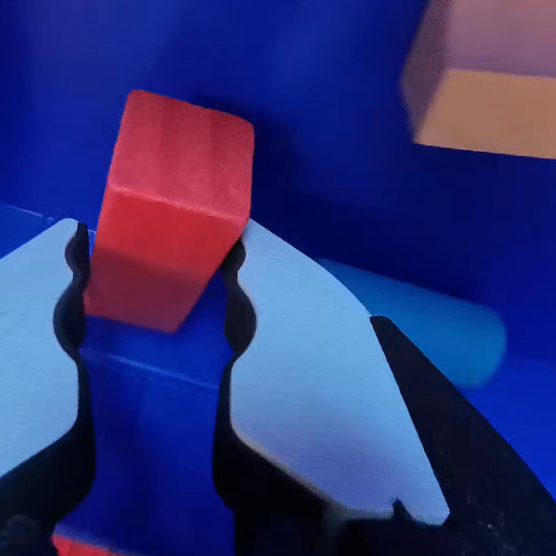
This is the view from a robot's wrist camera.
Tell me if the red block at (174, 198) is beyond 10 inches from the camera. No.
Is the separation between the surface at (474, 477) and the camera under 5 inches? Yes.
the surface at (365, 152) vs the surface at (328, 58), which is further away Farther: the surface at (365, 152)
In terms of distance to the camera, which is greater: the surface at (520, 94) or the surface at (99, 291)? The surface at (99, 291) is more distant.
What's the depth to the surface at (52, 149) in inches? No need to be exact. Somewhere near 6 inches.
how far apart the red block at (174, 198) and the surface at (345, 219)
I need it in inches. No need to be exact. Best guess: 3 inches.
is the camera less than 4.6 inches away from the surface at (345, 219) No.
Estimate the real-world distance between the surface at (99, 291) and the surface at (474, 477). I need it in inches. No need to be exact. They're about 4 inches apart.
